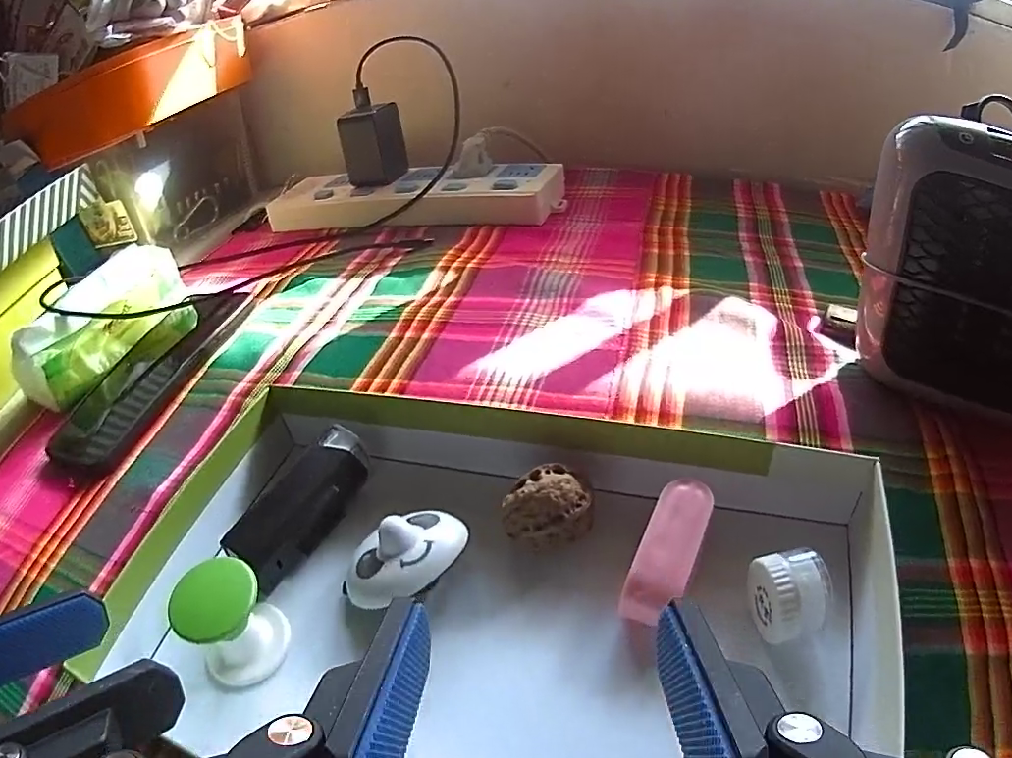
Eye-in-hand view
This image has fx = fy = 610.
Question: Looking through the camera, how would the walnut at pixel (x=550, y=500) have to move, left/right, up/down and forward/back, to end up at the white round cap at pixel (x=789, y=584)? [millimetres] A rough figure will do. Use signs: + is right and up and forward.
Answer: +68, -23, -32

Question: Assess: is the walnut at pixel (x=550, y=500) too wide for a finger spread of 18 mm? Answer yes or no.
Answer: yes

